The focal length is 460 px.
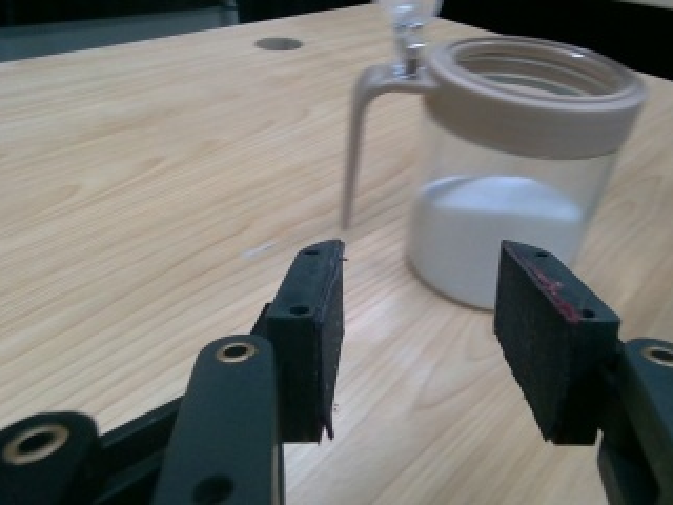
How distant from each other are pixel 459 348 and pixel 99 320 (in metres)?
0.144

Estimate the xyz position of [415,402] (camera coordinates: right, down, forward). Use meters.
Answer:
(0.028, 0.054, 0.161)

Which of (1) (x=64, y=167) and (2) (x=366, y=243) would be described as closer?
(2) (x=366, y=243)

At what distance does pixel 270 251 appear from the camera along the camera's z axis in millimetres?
224

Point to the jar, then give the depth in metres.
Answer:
(510, 190), 0.158 metres

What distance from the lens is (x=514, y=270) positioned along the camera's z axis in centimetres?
8.9

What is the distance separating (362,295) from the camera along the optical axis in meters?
0.202

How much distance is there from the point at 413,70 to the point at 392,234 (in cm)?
9.6

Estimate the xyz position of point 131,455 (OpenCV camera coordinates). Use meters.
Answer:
(-0.028, 0.028, 0.066)

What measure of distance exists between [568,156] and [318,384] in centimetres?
11.6

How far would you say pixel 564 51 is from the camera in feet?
0.591

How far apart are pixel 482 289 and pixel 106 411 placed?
0.481ft

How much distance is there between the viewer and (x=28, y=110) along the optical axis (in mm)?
339

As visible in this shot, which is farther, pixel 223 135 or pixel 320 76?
pixel 320 76

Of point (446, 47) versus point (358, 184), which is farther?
point (358, 184)

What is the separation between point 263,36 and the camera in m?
0.499

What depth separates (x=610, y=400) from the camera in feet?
0.217

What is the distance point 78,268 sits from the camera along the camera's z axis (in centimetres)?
21.5
